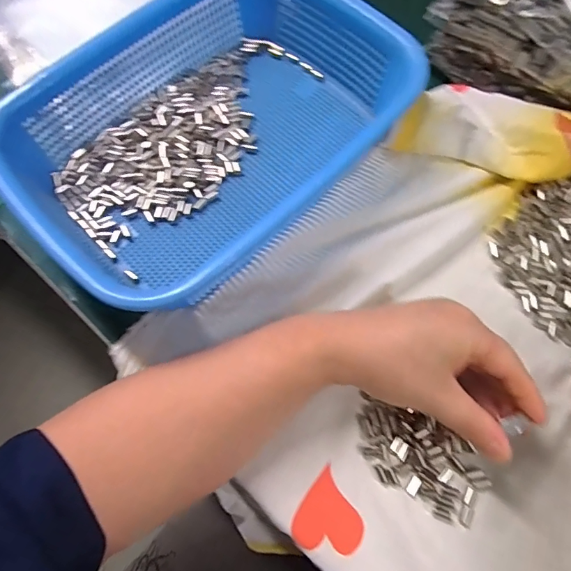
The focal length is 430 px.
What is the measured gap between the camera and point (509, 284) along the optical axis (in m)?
0.327

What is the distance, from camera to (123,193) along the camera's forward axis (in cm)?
33.6

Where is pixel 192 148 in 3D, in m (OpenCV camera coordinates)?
(-0.078, -0.114, 0.349)

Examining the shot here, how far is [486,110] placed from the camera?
13.69 inches

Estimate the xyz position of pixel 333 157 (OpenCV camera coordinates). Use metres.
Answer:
(0.041, -0.110, 0.365)

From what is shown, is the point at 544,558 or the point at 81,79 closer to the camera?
the point at 544,558

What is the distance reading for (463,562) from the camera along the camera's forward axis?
0.892 feet

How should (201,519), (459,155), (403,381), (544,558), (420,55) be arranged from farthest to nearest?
(201,519), (459,155), (420,55), (544,558), (403,381)

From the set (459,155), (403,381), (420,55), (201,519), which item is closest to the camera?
(403,381)

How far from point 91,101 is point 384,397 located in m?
0.307

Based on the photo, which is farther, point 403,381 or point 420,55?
point 420,55

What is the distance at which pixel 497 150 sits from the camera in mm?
338

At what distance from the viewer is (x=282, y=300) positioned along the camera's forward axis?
1.024ft

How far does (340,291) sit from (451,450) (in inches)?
4.96

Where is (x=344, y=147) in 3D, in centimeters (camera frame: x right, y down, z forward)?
(5.0, -11.8, 36.4)

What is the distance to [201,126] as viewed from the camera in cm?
35.6

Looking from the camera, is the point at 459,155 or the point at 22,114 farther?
the point at 459,155

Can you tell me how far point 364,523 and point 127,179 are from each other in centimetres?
29.9

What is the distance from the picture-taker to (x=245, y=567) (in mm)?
380

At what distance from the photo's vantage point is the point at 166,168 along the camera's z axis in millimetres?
341

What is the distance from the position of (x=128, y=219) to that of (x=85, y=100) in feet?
0.326

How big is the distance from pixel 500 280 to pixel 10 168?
14.26 inches

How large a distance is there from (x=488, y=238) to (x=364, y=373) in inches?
6.83
